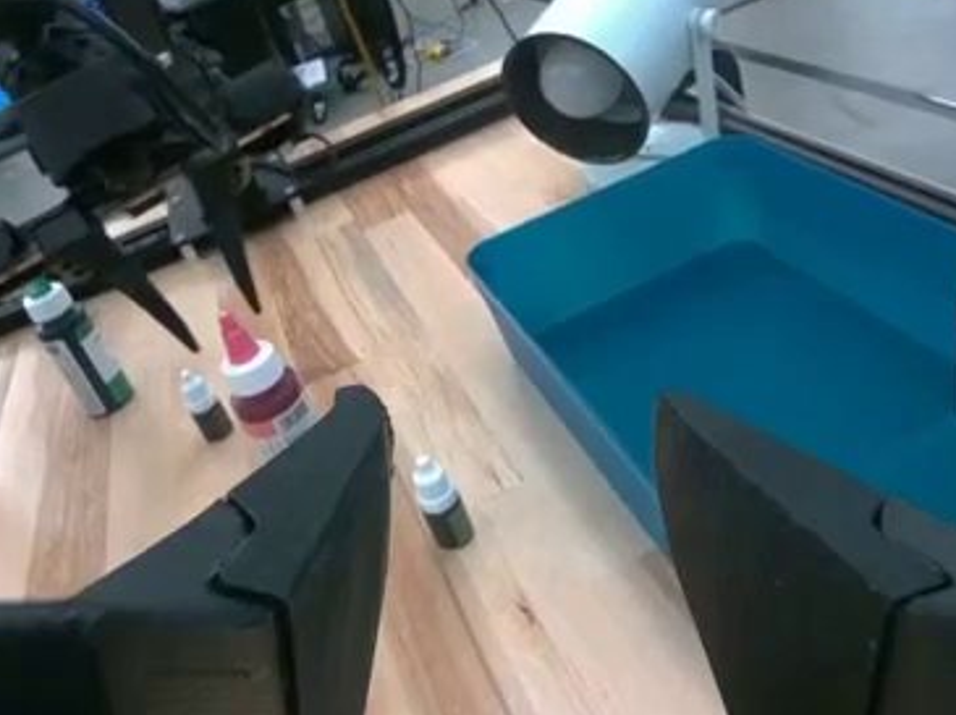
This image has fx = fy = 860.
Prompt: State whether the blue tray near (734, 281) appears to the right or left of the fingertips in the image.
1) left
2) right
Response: 2

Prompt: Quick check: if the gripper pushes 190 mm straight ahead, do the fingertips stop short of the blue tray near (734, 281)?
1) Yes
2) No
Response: 1

